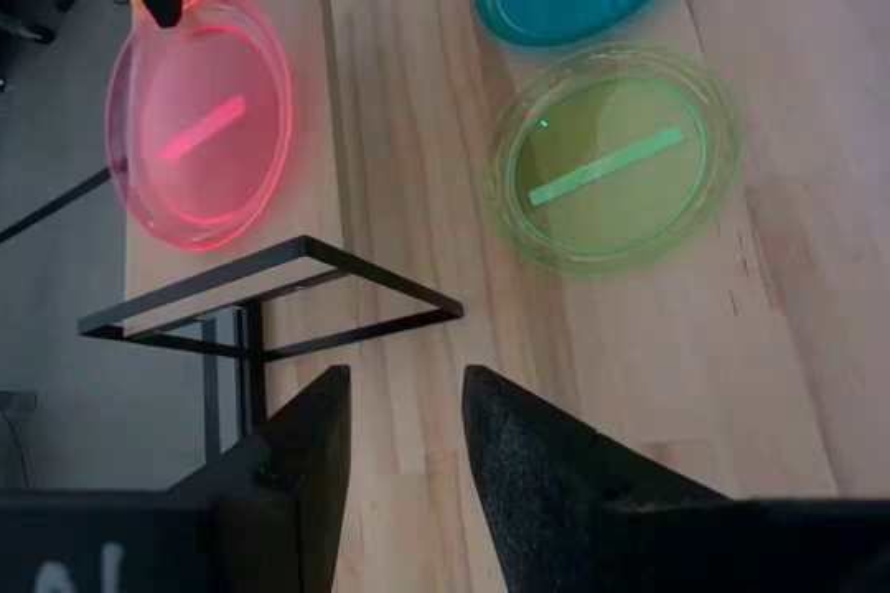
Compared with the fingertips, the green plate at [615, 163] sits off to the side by 15.2 centimetres to the right.
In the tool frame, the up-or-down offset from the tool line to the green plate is 2.2 centimetres up.
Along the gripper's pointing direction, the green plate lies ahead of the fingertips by 26.3 centimetres.
